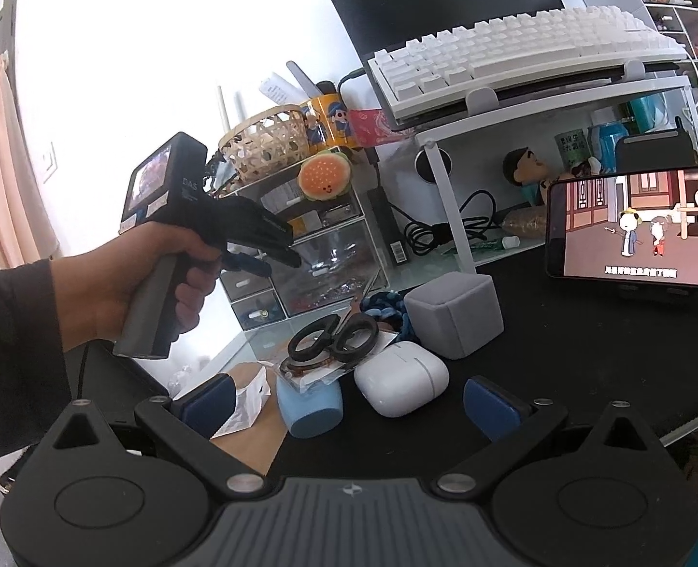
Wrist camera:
Prompt: Need the closer of the keyboard at pixel (517,49) and the phone playing video at pixel (648,228) to the camera.
a. the phone playing video
b. the keyboard
Response: a. the phone playing video

Prompt: So how far away from us is the white earbud case at pixel (401,377) in this picture?
a. 18.5 centimeters
b. 8.9 centimeters
c. 4.3 centimeters
Response: a. 18.5 centimeters

Prompt: Of the two, the grey cube at pixel (454,315) and the spot at pixel (475,203), which one is farther back?
a. the spot at pixel (475,203)
b. the grey cube at pixel (454,315)
Response: a. the spot at pixel (475,203)

Prompt: Does the spot at pixel (249,313) appear deeper in the image than the spot at pixel (374,361)?
a. No
b. Yes
Response: b. Yes

Prompt: Going by depth from the camera, is the spot at pixel (443,401) the nearer one relative to the spot at pixel (98,120)?
a. No
b. Yes
Response: b. Yes

Prompt: Has the blue cup at pixel (314,404) got more than 10 centimeters of space between it and the camera?
a. No
b. Yes
Response: b. Yes

